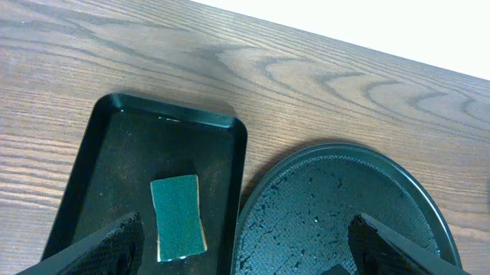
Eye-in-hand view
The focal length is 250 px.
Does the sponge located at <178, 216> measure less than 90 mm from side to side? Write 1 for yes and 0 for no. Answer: 1
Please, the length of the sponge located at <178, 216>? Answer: 92 mm
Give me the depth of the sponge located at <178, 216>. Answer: 286 mm
